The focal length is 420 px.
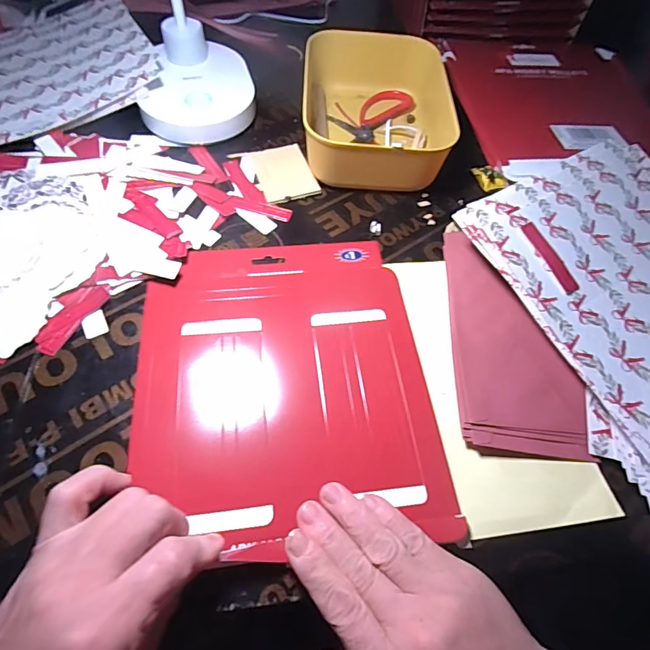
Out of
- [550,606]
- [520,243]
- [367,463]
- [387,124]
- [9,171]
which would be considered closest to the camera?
[367,463]

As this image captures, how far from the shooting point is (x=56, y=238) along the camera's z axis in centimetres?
33.9

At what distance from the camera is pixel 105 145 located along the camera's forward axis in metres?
0.41

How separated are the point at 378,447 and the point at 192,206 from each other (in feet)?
0.87

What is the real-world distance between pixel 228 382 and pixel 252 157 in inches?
9.58

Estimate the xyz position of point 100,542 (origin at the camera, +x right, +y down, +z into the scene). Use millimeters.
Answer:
(-104, 101, 194)

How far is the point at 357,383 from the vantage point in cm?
30.3

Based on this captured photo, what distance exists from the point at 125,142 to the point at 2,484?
32.1 cm

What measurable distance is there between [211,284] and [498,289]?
231 mm

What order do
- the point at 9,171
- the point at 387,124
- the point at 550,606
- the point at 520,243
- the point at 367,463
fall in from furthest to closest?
the point at 550,606 > the point at 387,124 > the point at 9,171 > the point at 520,243 > the point at 367,463

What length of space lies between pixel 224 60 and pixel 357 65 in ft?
0.49

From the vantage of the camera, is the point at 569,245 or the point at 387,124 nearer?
the point at 569,245

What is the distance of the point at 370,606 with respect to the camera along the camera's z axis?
0.712 feet

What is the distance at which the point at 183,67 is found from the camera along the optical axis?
1.474 ft

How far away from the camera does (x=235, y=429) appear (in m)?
0.28

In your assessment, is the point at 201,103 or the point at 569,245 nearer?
the point at 569,245

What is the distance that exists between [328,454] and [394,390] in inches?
2.58

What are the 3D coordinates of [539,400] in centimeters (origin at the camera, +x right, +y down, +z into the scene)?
(15.3, 5.4, 30.0)

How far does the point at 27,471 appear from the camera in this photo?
25.9 cm

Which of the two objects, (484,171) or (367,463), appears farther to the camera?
(484,171)

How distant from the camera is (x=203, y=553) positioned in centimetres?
21.3

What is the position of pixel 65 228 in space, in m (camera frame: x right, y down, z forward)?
(-0.212, -0.079, 0.344)

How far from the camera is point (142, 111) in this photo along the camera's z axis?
0.42 meters
